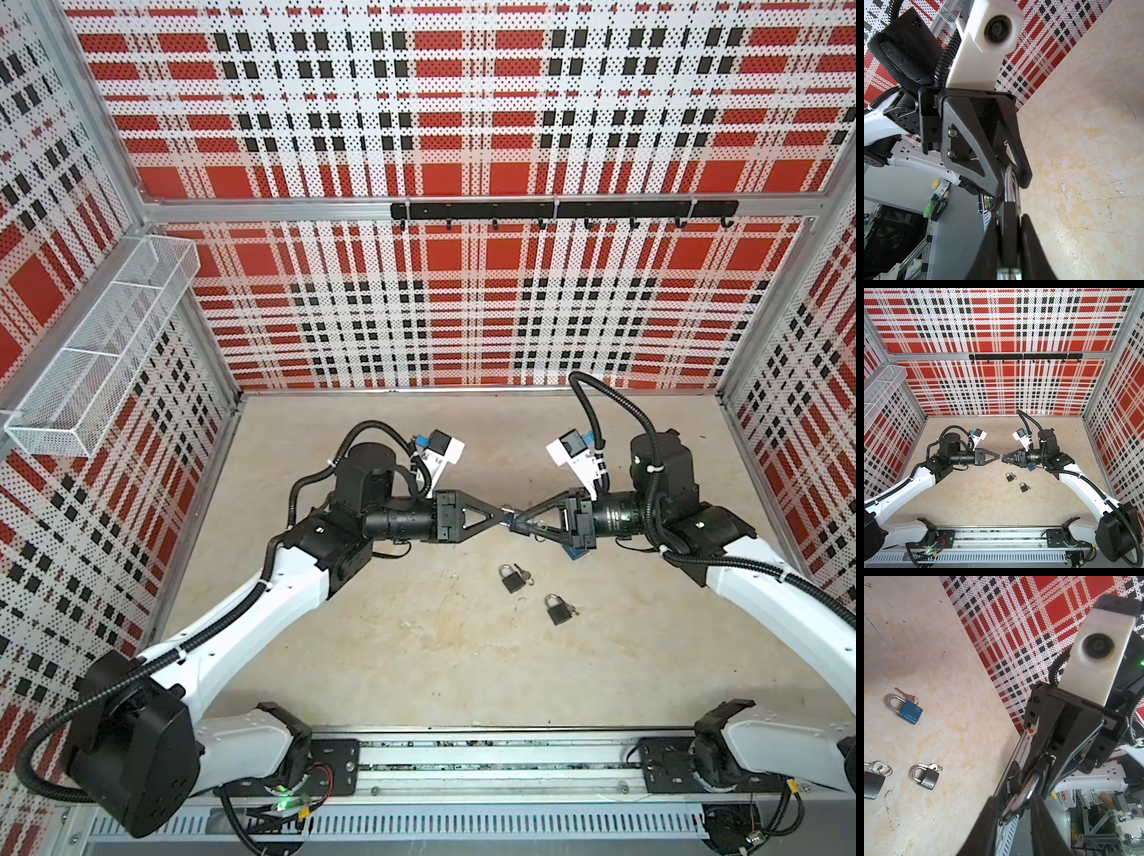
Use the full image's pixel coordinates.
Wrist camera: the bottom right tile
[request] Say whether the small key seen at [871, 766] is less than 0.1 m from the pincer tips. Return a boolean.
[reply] False
